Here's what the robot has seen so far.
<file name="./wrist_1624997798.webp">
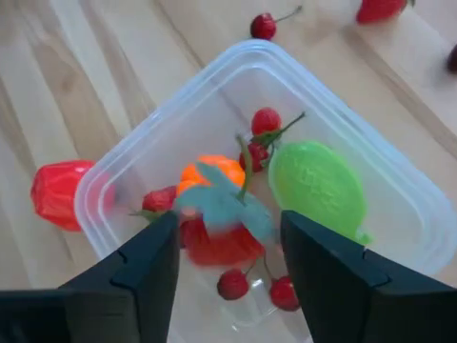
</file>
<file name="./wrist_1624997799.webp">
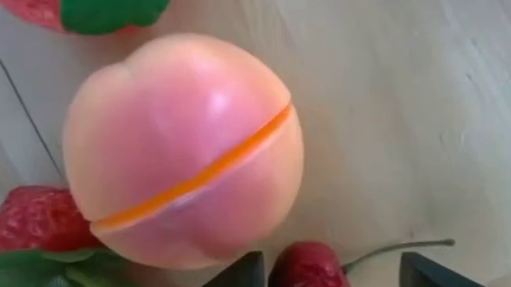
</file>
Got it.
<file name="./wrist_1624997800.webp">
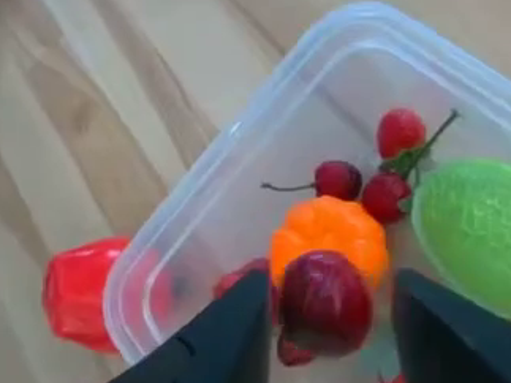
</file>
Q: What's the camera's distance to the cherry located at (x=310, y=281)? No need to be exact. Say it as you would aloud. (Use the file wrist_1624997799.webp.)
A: Ten centimetres
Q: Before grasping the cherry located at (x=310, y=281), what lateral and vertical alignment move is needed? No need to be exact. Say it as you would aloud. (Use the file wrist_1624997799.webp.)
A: Left one centimetre; down zero centimetres
